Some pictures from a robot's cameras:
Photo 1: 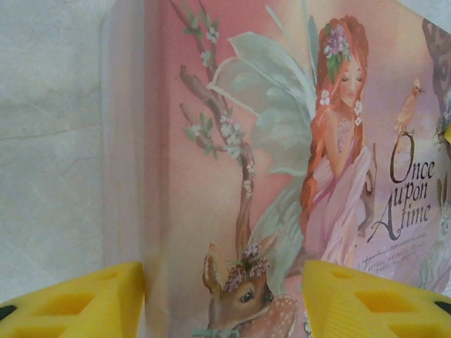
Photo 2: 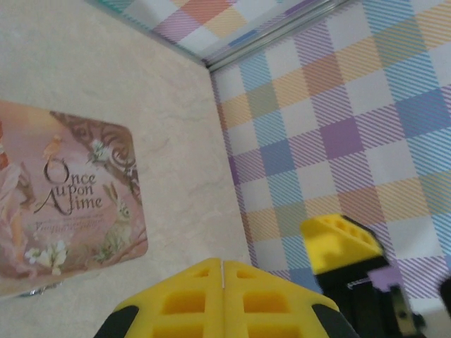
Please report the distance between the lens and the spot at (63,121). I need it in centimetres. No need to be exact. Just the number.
31

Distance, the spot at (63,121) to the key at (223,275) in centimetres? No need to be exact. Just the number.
31

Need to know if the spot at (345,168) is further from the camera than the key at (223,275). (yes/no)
Yes.

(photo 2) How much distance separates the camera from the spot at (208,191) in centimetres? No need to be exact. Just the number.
67

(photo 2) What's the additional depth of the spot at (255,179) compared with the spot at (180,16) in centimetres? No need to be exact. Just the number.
17

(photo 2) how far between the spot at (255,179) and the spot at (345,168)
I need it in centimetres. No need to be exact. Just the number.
25

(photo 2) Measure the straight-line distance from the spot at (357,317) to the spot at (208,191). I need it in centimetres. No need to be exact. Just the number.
49

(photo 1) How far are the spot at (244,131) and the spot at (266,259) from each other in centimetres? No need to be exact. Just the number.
5

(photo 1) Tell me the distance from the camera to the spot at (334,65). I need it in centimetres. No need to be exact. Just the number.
11

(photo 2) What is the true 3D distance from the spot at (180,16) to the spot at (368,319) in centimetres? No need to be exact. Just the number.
68

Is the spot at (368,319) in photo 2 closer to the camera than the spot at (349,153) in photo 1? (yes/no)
No.

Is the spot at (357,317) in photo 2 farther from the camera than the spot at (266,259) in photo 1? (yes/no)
Yes.

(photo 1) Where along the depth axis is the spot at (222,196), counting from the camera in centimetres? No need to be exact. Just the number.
9

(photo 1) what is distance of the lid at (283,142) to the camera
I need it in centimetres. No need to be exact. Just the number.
10

